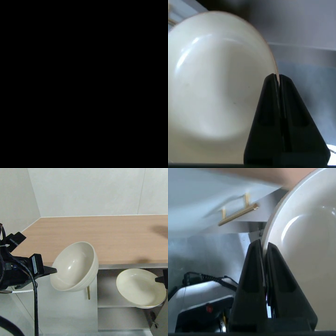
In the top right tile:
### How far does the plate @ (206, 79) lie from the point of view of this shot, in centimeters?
Somewhere near 18.6 centimeters.

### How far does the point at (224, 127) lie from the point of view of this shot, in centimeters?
Somewhere near 17.7 centimeters.

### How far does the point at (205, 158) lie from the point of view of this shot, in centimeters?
Somewhere near 16.3 centimeters.

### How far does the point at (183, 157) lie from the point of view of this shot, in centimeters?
Somewhere near 16.1 centimeters.

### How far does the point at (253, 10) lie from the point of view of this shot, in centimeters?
Somewhere near 49.6 centimeters.

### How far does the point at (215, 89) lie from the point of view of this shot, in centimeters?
Somewhere near 18.4 centimeters.

